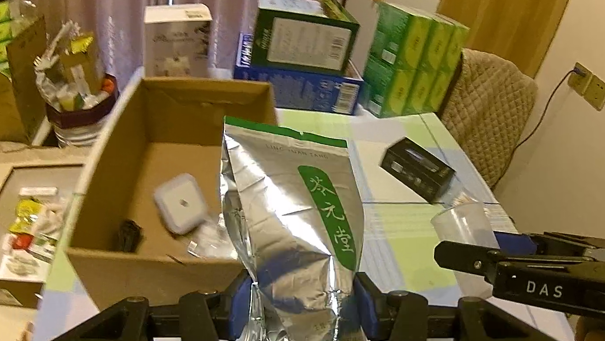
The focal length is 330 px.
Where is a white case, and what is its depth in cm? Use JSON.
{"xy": [180, 203], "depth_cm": 40.6}
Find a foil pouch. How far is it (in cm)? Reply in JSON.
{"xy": [292, 201], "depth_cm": 14.4}
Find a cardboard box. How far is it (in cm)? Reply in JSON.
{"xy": [106, 201], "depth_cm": 33.3}
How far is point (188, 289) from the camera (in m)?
0.279
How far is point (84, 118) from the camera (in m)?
0.942
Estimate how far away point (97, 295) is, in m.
0.269
